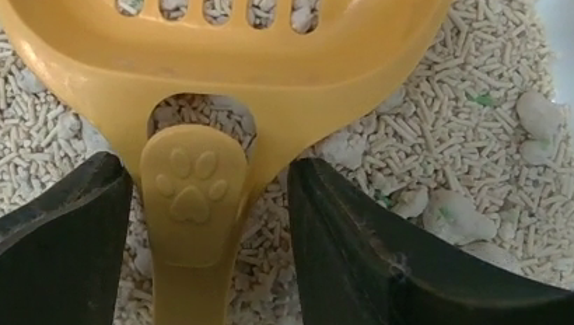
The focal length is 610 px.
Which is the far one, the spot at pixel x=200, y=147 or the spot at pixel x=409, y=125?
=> The spot at pixel x=409, y=125.
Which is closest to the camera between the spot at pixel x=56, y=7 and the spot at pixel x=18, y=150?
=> The spot at pixel x=56, y=7.
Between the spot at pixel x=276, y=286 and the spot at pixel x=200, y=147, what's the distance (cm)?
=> 6.4 centimeters.
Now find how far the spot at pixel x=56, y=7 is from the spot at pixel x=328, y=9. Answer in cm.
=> 6.5 centimeters.
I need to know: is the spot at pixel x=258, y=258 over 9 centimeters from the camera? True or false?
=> True.
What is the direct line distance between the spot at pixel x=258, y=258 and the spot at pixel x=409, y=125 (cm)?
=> 5.3 centimeters.
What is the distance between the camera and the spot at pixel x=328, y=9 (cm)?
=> 15.0 centimeters.
